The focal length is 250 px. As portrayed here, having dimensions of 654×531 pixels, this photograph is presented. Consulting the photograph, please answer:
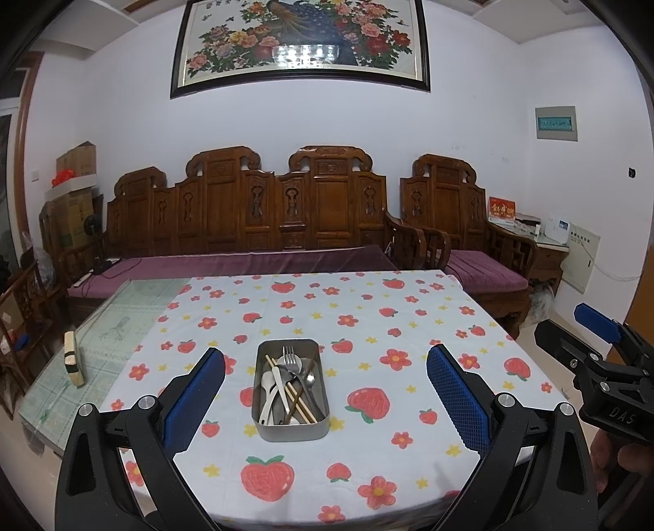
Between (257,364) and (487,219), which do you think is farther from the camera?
(487,219)

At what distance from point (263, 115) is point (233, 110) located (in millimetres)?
214

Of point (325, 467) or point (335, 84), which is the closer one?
point (325, 467)

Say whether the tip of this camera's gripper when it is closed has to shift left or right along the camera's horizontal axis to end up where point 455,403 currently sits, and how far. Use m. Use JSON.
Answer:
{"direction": "right", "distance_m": 0.048}

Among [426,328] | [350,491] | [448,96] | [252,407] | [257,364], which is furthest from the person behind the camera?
[448,96]

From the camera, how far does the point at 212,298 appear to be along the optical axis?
0.762 metres

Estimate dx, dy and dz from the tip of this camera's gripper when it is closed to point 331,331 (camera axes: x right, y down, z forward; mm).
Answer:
(12, 99, 494)

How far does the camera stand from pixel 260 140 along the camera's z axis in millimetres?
1389

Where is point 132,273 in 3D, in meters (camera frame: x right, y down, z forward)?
(-1.180, -0.027, 1.198)

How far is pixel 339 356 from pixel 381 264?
0.865 meters

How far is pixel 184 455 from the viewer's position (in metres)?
0.285

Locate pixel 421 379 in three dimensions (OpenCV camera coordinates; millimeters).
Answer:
(196, 210, 465)

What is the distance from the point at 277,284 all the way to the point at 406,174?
1209 mm

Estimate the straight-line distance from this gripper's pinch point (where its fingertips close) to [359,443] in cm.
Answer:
31.9

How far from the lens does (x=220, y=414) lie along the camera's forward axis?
0.379m

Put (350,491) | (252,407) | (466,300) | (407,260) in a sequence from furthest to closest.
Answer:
(407,260)
(466,300)
(252,407)
(350,491)

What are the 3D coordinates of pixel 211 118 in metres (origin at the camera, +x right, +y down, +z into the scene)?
(-0.757, -1.054, 1.292)

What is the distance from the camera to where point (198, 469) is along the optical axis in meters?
0.268

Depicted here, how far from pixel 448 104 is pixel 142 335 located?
212.4 cm

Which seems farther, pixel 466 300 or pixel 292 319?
pixel 466 300

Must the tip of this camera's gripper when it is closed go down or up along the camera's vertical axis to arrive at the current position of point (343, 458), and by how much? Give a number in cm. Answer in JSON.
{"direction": "down", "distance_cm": 24.4}

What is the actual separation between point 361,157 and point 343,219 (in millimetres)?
428

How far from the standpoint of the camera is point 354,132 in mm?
1408

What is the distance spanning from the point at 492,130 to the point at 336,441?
2.169 metres

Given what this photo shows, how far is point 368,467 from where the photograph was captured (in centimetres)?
29.8

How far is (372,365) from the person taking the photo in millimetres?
511

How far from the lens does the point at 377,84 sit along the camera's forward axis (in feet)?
4.175
